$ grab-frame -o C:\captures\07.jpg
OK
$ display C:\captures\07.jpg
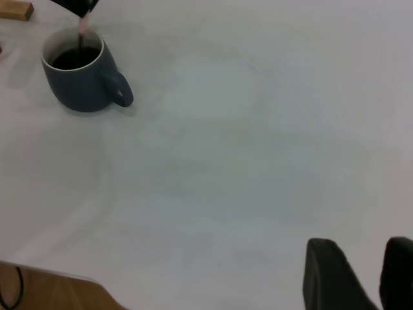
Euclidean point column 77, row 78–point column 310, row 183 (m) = 0.34
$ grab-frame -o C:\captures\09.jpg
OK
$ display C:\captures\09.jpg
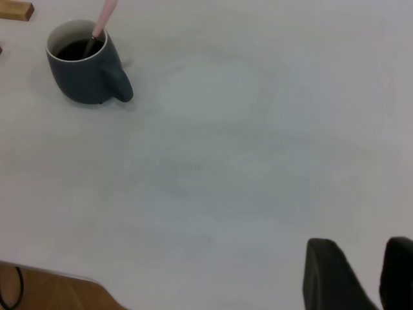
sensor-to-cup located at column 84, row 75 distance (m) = 0.52
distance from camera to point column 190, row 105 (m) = 0.59
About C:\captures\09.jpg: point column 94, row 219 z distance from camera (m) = 0.49
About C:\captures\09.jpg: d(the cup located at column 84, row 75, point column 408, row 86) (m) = 0.48
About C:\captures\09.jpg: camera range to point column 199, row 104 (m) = 0.59
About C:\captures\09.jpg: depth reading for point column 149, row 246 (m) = 0.48
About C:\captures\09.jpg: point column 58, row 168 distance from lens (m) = 0.53
